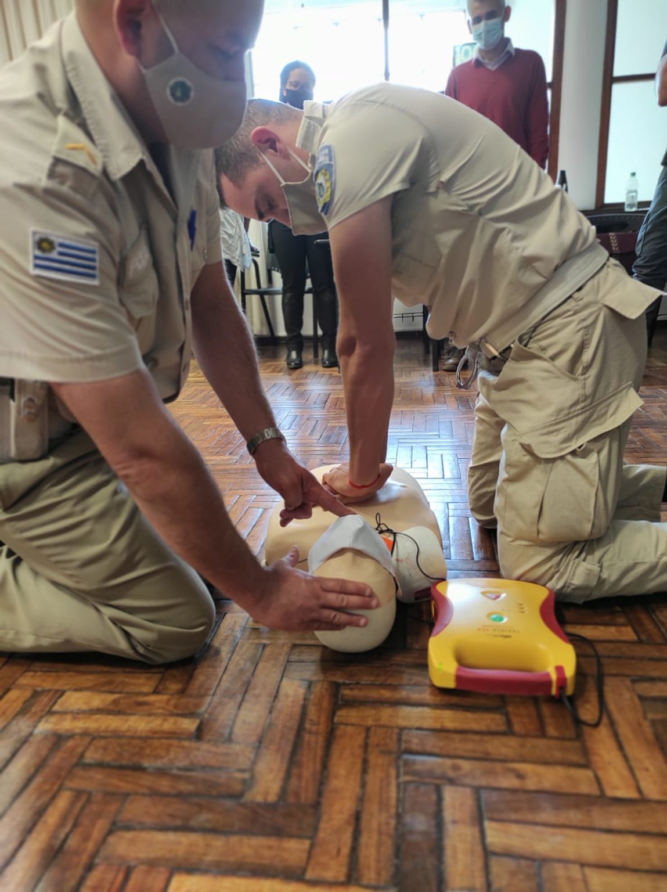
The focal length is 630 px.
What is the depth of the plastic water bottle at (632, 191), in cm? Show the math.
Opposite edges: (633, 171), (630, 211)
True size ≈ 24.9 cm
Size in pixels = √((633 − 630)² + (211 − 171)²) = 40 px
Distance = focal length × true size / size in pixels = 630 × 24.9 / 40 = 392.2 cm
